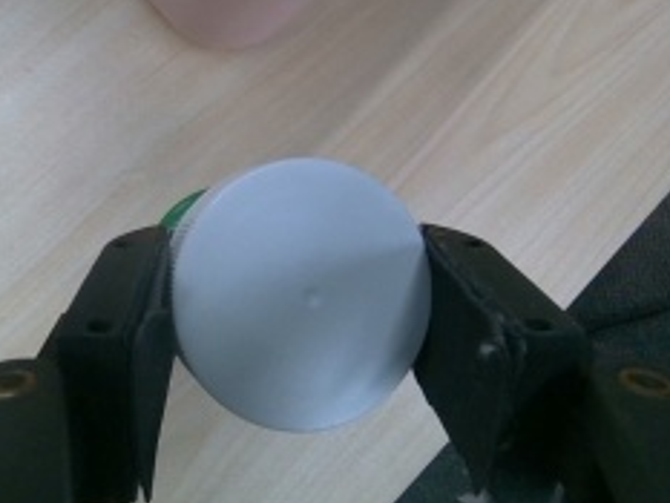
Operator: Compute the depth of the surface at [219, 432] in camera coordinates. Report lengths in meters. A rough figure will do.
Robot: Estimated at 0.20 meters.
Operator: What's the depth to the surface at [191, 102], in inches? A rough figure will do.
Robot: Estimated at 8 inches.
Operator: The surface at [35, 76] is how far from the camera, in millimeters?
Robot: The camera is 173 millimeters from the surface at [35, 76].
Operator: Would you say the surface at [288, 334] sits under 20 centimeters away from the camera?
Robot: Yes.
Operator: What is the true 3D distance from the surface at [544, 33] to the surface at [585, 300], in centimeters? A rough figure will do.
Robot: 19 centimeters or so.
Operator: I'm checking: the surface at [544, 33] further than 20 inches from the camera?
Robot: No.
